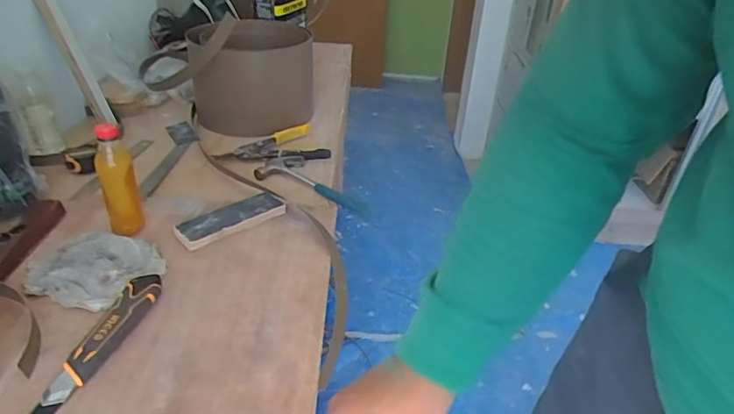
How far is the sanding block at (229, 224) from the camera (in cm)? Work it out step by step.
Edges: (179, 240), (280, 200)
Real size ~ 18.2 cm
Size in the image = sqrt((280 - 179)**2 + (240 - 200)**2) = 109 px
Focal length ~ 500 px
Depth = focal length * real size / size in the image = 500 * 18.2 / 109 = 83.5 cm
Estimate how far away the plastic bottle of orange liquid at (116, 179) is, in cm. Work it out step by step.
Edges: (105, 122), (128, 236)
Real size ~ 17.8 cm
Size in the image = sqrt((128 - 105)**2 + (236 - 122)**2) = 116 px
Depth = focal length * real size / size in the image = 500 * 17.8 / 116 = 76.7 cm
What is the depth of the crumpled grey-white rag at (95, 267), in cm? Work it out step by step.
Edges: (24, 286), (165, 263)
Real size ~ 20.7 cm
Size in the image = sqrt((165 - 24)**2 + (286 - 263)**2) = 143 px
Depth = focal length * real size / size in the image = 500 * 20.7 / 143 = 72.4 cm
